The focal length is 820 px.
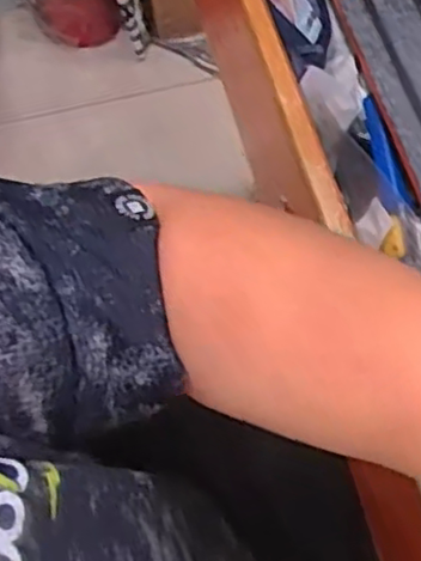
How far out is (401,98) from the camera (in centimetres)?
55.0

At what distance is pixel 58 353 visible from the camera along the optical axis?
0.33 metres

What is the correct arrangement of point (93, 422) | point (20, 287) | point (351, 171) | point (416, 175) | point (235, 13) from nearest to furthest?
point (20, 287), point (93, 422), point (416, 175), point (351, 171), point (235, 13)

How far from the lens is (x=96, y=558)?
329mm

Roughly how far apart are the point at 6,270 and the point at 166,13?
144.3cm

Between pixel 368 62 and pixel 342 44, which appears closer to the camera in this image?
pixel 368 62

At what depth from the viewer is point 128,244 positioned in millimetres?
369

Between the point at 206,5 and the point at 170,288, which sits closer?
the point at 170,288

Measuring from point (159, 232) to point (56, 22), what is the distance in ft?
4.81

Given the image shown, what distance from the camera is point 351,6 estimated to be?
584 millimetres

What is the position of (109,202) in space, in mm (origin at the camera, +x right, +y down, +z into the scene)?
(-46, -36, 381)

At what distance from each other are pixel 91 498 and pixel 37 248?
10.3cm

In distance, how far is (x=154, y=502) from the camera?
37.9cm

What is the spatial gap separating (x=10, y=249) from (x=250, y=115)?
1426mm

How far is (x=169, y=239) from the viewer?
0.37 m

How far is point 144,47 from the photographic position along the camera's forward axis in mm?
1695

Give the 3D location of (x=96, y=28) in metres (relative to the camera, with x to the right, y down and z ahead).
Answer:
(-0.236, -0.523, 1.692)

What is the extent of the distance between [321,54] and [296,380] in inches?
17.57

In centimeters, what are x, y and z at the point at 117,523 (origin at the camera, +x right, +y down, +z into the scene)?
(-3.8, 10.1, 35.1)

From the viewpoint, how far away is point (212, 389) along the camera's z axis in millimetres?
376

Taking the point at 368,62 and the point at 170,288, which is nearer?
the point at 170,288

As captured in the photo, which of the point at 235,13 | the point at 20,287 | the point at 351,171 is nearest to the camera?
the point at 20,287

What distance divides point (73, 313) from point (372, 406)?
4.86 inches
